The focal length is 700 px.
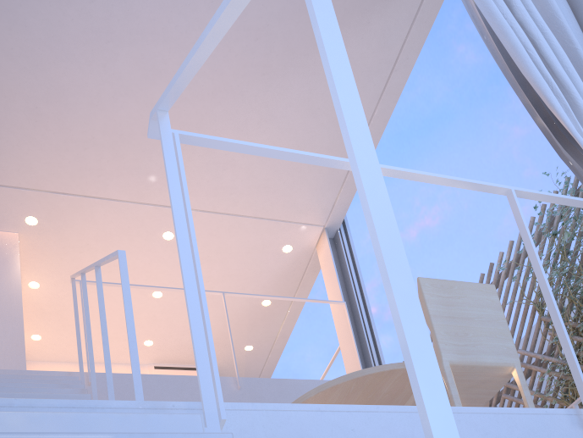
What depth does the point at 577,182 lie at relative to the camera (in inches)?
191

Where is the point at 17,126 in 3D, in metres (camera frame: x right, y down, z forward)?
(-1.17, -0.34, 3.51)

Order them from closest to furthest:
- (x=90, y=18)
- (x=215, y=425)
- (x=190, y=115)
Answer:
(x=215, y=425) < (x=90, y=18) < (x=190, y=115)

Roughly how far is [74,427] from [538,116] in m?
2.16

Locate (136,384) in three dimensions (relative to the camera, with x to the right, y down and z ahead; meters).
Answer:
(-0.32, 0.31, 1.45)

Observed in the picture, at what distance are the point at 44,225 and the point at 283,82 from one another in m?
1.38

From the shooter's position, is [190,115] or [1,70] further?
[190,115]

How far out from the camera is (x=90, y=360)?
250 centimetres

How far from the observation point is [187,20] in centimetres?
334

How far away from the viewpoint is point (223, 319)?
463cm

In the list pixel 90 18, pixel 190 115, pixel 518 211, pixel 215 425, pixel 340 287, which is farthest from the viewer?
pixel 340 287

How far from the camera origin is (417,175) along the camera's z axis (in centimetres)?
145

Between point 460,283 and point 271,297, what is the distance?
86.8 inches

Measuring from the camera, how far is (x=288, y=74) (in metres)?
3.57

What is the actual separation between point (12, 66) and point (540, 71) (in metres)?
2.12

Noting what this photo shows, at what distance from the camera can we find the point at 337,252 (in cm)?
423

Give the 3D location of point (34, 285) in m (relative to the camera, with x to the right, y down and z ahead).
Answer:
(-1.42, 0.36, 4.15)

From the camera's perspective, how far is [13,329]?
11.3ft

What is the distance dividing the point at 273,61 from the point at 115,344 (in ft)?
6.69

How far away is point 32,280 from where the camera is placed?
4.13 meters

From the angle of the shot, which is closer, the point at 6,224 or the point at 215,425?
the point at 215,425

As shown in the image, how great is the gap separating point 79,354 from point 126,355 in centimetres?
172

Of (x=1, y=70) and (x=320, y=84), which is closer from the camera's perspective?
(x=1, y=70)
